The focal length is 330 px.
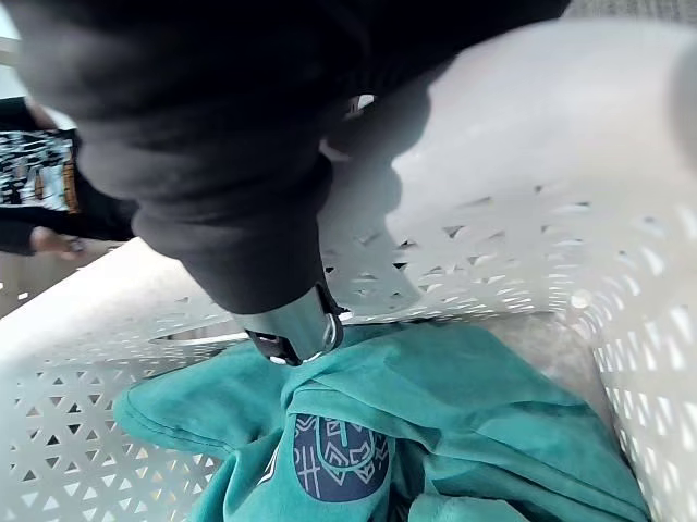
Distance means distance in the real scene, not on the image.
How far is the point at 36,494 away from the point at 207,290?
178 millimetres

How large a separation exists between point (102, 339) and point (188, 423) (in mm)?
62

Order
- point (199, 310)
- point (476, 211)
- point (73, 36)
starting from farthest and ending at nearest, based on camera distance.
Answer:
point (199, 310) → point (476, 211) → point (73, 36)

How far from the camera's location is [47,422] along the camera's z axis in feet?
0.540

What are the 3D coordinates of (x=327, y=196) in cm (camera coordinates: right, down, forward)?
(-0.3, -1.4, 6.0)

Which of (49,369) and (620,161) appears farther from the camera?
(49,369)

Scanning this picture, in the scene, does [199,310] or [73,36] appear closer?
[73,36]

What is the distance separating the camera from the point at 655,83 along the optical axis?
4.4 cm

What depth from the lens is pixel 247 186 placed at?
49 mm

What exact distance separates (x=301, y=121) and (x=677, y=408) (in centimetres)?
11.0

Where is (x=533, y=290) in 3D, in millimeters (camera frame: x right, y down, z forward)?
(69, 6, 118)

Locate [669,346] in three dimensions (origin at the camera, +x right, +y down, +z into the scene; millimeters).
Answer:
(81, 18, 80)

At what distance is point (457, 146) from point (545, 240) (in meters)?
0.046

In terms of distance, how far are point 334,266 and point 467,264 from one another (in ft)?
0.122

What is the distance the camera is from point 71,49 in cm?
3.5

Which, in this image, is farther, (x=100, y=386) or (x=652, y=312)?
(x=100, y=386)

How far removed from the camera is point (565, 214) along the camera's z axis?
71 millimetres

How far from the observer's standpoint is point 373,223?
6.9 cm

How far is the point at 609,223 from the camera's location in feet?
0.235

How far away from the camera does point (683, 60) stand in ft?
0.136

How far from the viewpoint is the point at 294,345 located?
3.38 inches

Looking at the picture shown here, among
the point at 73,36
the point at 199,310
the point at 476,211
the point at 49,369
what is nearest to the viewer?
the point at 73,36

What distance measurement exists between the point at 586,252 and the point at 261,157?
88mm
